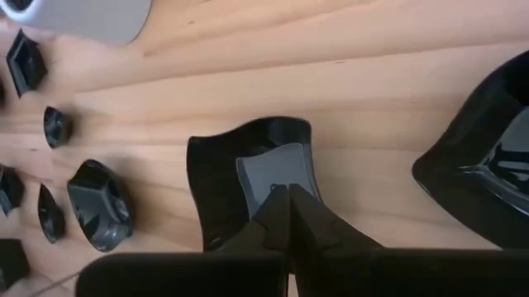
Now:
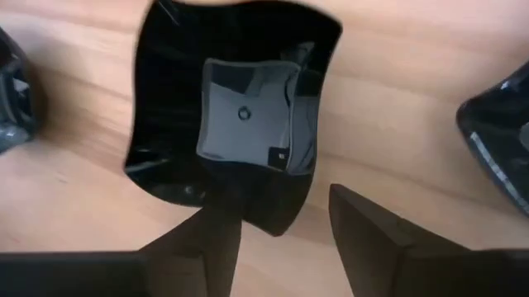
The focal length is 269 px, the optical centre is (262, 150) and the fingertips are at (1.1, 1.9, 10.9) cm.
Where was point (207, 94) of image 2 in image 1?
[244, 181]
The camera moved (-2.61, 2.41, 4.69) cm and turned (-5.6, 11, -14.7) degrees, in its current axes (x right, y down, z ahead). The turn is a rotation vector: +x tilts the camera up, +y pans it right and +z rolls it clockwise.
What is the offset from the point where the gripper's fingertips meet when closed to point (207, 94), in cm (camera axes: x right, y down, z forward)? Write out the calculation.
Match in image 1: (244, 181)
Lens distortion: small
Without the rotation = (244, 181) rotated by (5.6, -11, 14.7) degrees = (187, 143)
Shift in y = 143 - 94 = 49 px
Pixels from centre = 143 - 150 = -7 px
Depth = (focal length × move down - pixels from centre × move ahead) / shift = (269 × 2.41 - (-7) × 4.69) / 49 = (648.29 - (-32.83)) / 49 = 681.12 / 49 = 13.9 cm
Right of the camera = (x - centre x) × depth / focal length = (207 - 262) × 13.9 / 269 = -2.8 cm
Down from the camera = (y - centre y) × depth / focal length = (94 - 150) × 13.9 / 269 = -2.9 cm
Offset = (right, down, depth) - fingertips = (-2.8, -2.9, 13.9) - (1.1, 1.9, 10.9) = (-3.9, -4.8, 3.0) cm
Is that point where the fingertips would close? no
